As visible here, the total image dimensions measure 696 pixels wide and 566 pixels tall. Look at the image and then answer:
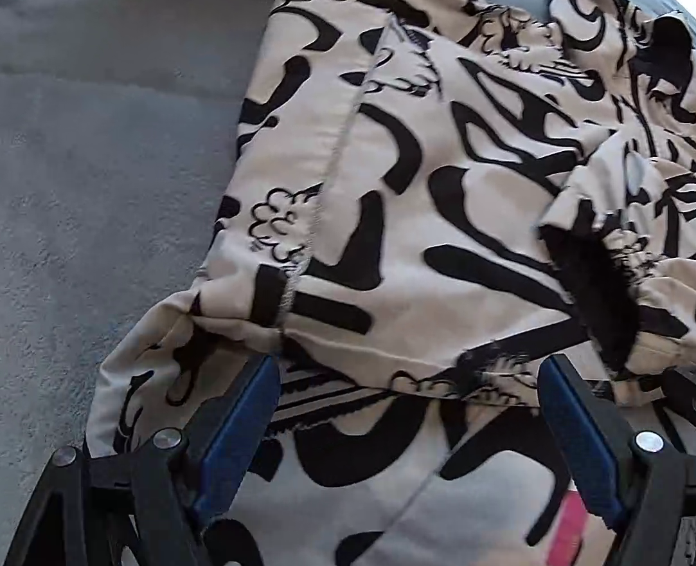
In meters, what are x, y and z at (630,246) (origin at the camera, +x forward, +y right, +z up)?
(0.164, 0.143, 0.017)

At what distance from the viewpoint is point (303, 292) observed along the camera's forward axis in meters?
0.134

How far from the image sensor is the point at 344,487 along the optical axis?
5.15 inches

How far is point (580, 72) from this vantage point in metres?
0.278

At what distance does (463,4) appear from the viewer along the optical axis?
0.795ft

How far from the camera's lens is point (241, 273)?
0.429 feet

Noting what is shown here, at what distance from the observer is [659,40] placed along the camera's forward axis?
315 millimetres

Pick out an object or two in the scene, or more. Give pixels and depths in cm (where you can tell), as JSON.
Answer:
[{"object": "pink tag", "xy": [565, 534], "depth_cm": 12.4}, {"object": "grey bed cover", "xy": [52, 155]}]

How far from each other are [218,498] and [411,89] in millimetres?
200

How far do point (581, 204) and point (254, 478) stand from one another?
0.197m

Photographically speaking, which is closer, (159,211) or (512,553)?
(512,553)

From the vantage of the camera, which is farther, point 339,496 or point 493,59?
point 493,59

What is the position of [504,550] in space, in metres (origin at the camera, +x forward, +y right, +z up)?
(0.121, 0.057, -0.107)

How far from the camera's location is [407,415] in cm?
14.6

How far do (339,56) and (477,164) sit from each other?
9.8 centimetres

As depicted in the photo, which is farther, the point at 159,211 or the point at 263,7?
the point at 263,7

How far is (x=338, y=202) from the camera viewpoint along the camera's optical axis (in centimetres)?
15.6

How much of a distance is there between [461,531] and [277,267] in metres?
0.119
